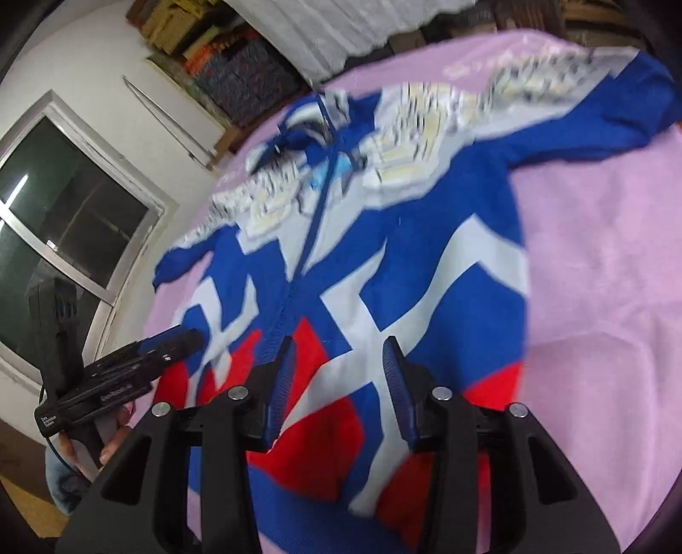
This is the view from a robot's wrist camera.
With the spot at (278, 225) set to zero depth, the spot at (181, 149) sits at 86.8 centimetres.
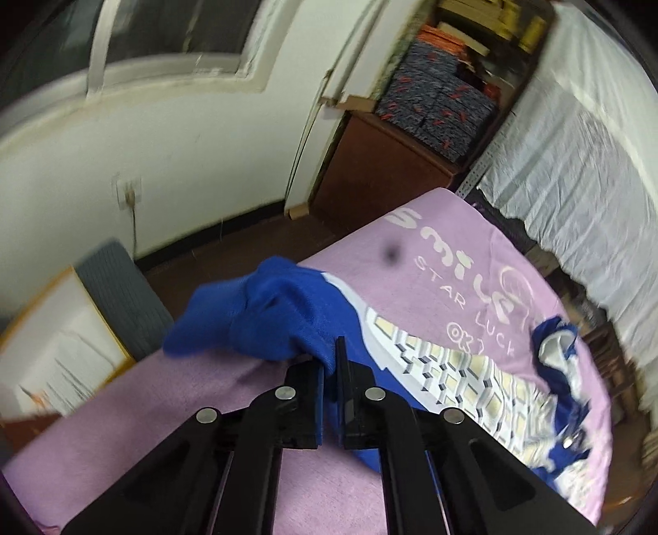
With the spot at (419, 226) set to zero depth, the spot at (251, 119) sits at 44.1 centimetres.
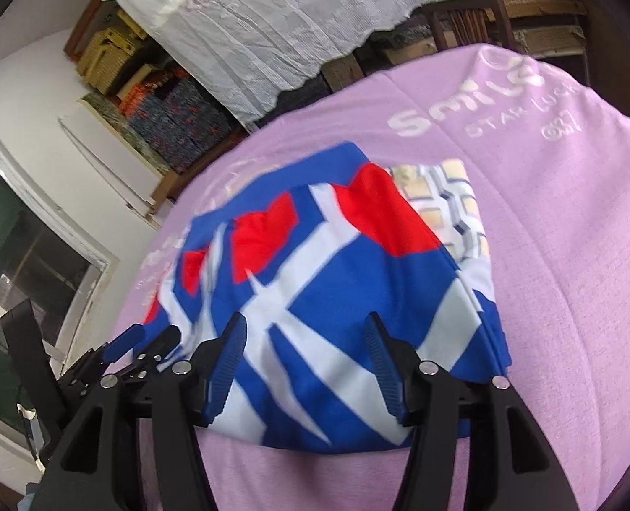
With the spot at (351, 125) set to zero depth, the spot at (99, 221) sits at 63.4 centimetres.
